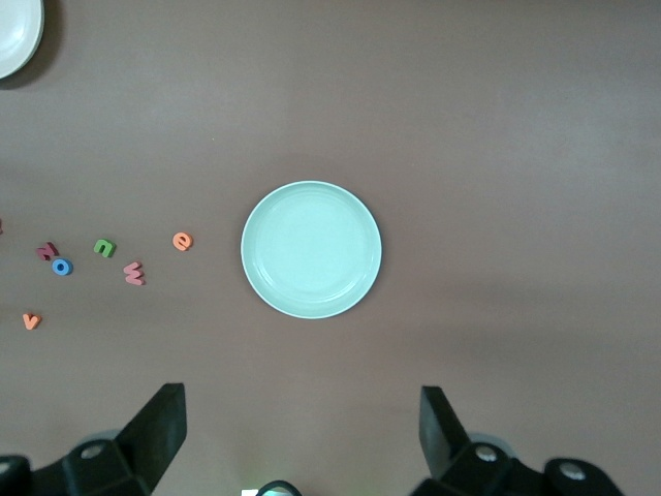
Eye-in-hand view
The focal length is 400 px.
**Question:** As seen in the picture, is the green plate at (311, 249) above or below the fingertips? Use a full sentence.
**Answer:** In the picture, the green plate at (311, 249) is above the fingertips.

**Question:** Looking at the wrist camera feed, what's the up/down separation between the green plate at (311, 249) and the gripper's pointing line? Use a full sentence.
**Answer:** To line the gripper up with the green plate in its own frame, it must move 11 millimetres up.

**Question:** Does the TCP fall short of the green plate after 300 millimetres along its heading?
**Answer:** Yes.

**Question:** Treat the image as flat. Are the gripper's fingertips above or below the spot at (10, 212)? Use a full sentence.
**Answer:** In the image, the gripper's fingertips are below the spot at (10, 212).

